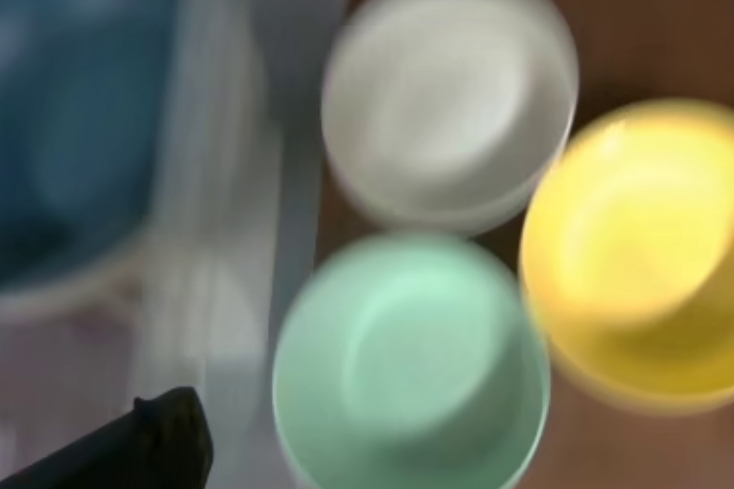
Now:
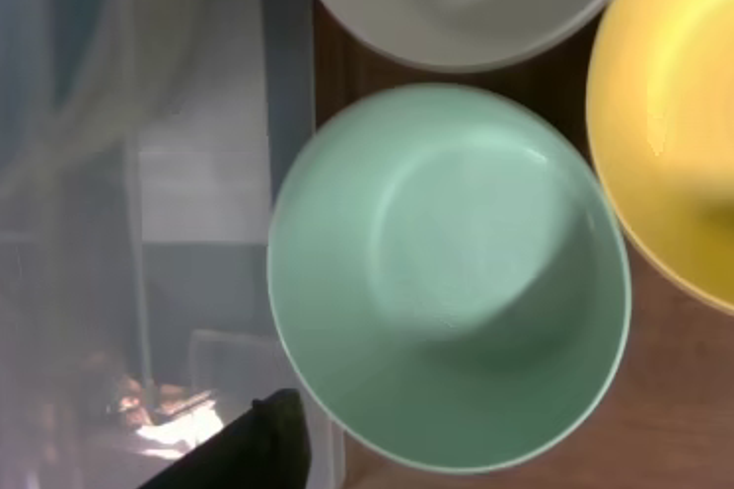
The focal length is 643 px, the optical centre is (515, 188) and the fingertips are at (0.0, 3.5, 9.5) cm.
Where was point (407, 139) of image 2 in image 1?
[383, 280]
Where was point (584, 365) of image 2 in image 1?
[509, 453]
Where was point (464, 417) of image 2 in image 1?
out of view
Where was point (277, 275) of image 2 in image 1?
[281, 378]
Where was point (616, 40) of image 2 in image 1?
[541, 217]
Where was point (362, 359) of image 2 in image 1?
[333, 452]
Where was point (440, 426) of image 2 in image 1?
out of view
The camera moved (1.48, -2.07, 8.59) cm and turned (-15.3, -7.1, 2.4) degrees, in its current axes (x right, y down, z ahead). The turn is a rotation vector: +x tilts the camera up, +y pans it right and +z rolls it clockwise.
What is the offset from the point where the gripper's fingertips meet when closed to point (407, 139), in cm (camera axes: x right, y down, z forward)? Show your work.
Same point in image 1: (383, 280)
Lens distortion: small
With the camera's turn undone = (383, 280) rotated by (15.3, 7.1, -2.4) degrees = (465, 111)
Parallax in x = 465 - 407 = 58 px
Pixels from centre = 465 - 515 = -50 px
Depth = (focal length · move right - pixels from centre · move ahead) / parallax = (643 · 1.48 - (-50) · 8.59) / 58 = (951.64 - (-429.5)) / 58 = 1381.14 / 58 = 23.8 cm
Right of the camera = (x - centre x) · depth / focal length = (407 - 515) · 23.8 / 643 = -4.0 cm
Down from the camera = (y - centre y) · depth / focal length = (139 - 188) · 23.8 / 643 = -1.8 cm
Offset = (right, down, depth) - fingertips = (-4.0, -1.8, 23.8) - (0.0, 3.5, 9.5) = (-4.0, -5.3, 14.3) cm
Between the fingers? no
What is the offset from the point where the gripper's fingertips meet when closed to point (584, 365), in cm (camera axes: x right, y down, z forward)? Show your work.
Same point in image 1: (509, 453)
Lens distortion: small
With the camera's turn undone = (509, 453) rotated by (15.3, 7.1, -2.4) degrees = (594, 267)
Parallax in y = 267 - 365 = -98 px
Pixels from centre = 267 - 188 = 79 px
Depth = (focal length · move down - pixels from centre · move ahead) / parallax = (643 · (-2.07) - 79 · 8.59) / (-98) = (-1331.01 - 678.61) / (-98) = -2009.62 / (-98) = 20.5 cm
Right of the camera = (x - centre x) · depth / focal length = (584 - 515) · 20.5 / 643 = 2.2 cm
Down from the camera = (y - centre y) · depth / focal length = (365 - 188) · 20.5 / 643 = 5.6 cm
Offset = (right, down, depth) - fingertips = (2.2, 5.6, 20.5) - (0.0, 3.5, 9.5) = (2.2, 2.1, 11.0) cm
Between the fingers? no
